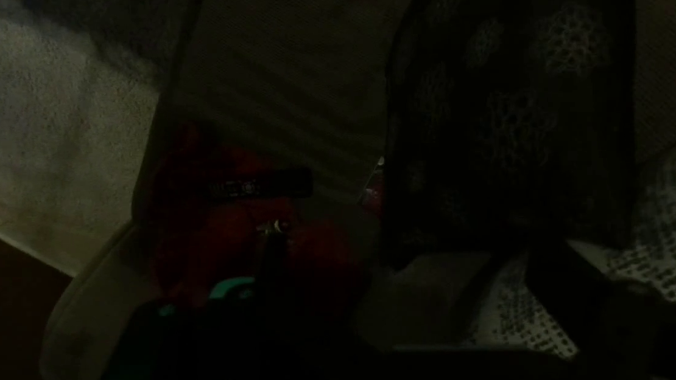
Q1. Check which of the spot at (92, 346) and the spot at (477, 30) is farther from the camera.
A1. spot at (92, 346)

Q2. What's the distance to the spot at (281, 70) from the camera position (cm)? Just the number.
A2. 80.3

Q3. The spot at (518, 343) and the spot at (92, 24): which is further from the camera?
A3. spot at (92, 24)

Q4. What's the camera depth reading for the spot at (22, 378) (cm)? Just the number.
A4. 133.3

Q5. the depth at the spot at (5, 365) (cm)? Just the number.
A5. 134.0

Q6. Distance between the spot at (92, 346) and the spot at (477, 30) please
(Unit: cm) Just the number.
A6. 94.9

